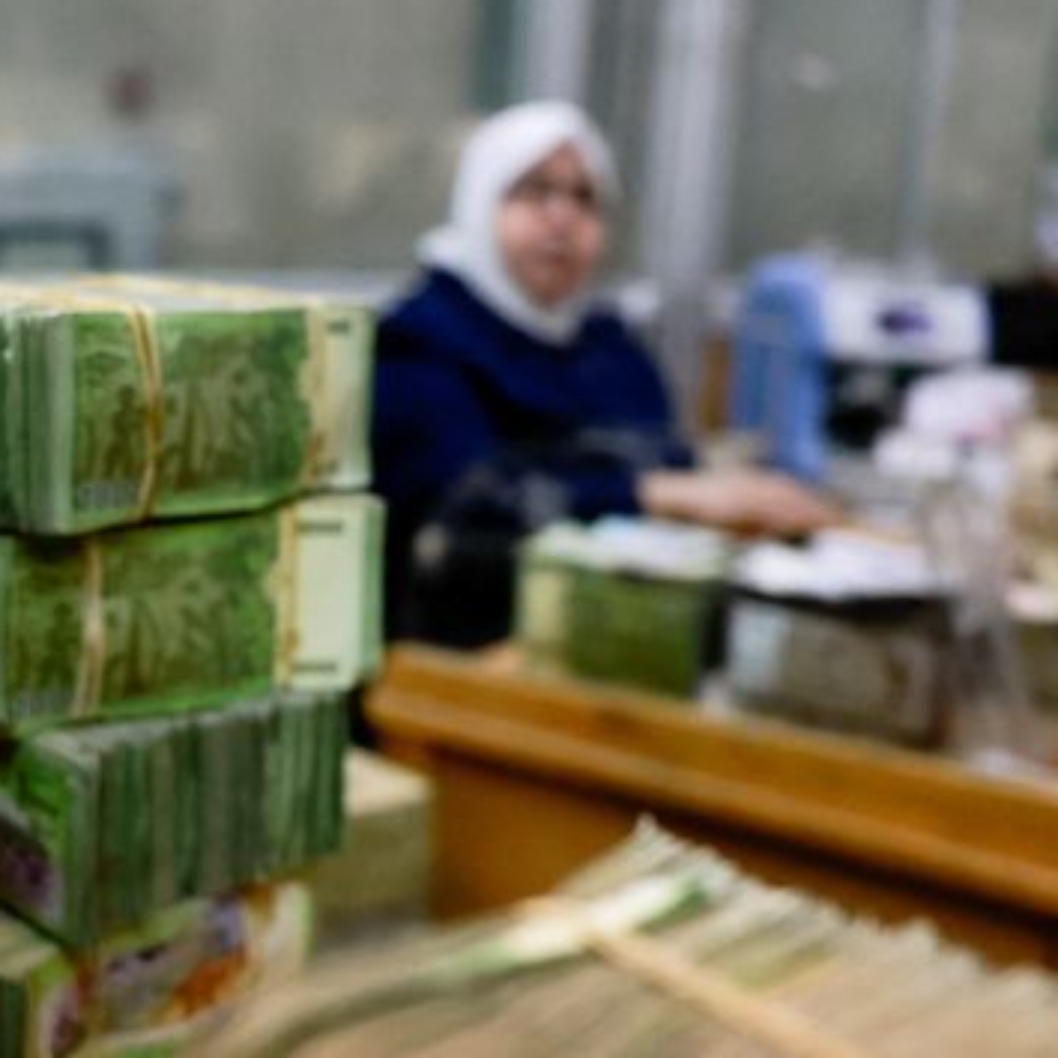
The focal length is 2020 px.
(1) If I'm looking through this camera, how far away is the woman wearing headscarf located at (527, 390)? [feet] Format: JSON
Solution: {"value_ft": 7.5}
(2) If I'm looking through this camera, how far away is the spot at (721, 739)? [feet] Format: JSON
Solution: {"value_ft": 5.1}
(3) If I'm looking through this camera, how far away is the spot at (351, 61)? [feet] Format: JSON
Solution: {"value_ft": 9.5}
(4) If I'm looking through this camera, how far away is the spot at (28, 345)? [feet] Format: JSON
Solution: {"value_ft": 2.9}
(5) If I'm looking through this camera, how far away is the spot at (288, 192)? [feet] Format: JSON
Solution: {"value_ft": 9.3}
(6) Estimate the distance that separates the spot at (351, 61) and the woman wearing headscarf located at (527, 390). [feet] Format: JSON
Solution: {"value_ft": 2.8}
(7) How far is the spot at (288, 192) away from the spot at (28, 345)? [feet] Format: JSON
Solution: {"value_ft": 6.6}
